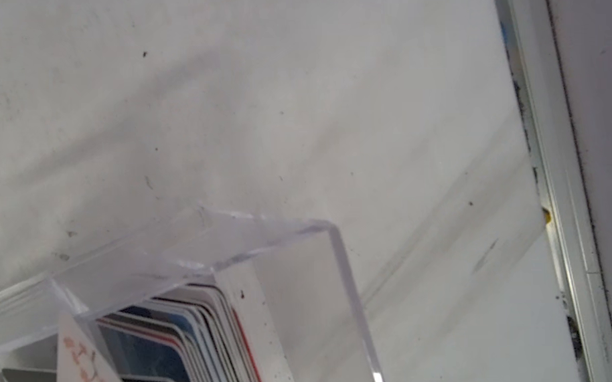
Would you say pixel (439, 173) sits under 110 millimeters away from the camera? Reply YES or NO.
NO
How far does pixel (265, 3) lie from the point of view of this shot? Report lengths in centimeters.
17.0 centimeters
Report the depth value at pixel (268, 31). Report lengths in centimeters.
17.1 centimeters
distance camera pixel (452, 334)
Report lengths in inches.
8.8 inches
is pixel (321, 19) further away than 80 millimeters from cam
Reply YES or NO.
YES
